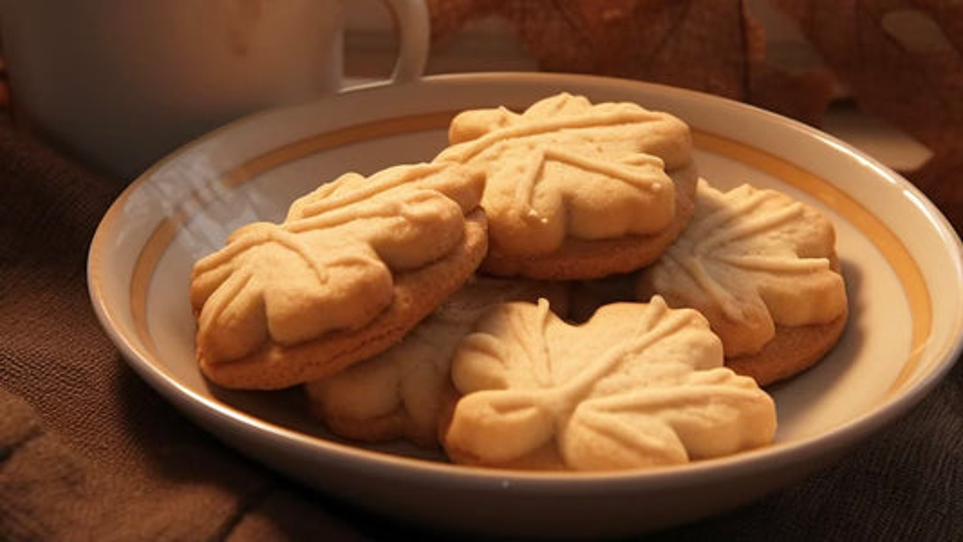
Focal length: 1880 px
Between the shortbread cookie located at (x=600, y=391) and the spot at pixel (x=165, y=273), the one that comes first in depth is the shortbread cookie located at (x=600, y=391).
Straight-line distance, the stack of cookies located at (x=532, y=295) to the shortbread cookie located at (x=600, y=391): 59 mm.
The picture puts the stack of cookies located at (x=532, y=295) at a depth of 472 mm.
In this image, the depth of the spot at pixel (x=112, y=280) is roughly 463 mm.
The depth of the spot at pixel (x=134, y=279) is 474 mm.
